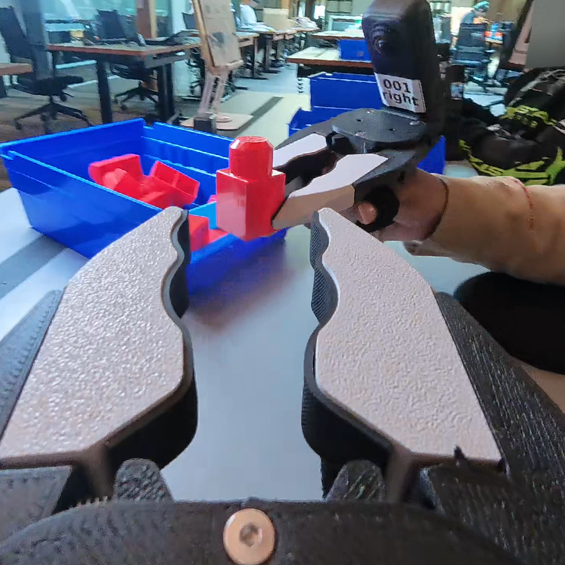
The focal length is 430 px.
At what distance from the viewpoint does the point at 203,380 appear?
0.325m

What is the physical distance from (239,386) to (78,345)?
254 mm

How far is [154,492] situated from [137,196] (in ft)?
1.732

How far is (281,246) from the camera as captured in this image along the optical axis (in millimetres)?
512

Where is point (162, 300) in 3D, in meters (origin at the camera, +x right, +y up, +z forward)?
(-0.025, -0.003, 0.090)

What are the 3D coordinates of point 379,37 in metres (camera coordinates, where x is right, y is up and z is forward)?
(0.065, 0.168, 0.285)

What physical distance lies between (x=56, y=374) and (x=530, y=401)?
0.079 m

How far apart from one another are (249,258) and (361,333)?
40.3 centimetres

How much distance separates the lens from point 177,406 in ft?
0.235

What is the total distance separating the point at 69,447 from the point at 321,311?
0.061 metres

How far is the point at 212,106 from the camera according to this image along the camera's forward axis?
1.296 meters

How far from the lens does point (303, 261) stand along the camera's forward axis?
486mm

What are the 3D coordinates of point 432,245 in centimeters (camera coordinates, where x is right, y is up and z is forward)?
(13.6, 3.7, 40.6)

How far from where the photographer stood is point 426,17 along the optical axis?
268 mm

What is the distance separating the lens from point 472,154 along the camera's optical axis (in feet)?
3.299

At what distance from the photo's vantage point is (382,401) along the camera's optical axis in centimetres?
7.4

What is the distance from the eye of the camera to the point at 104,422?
67 millimetres
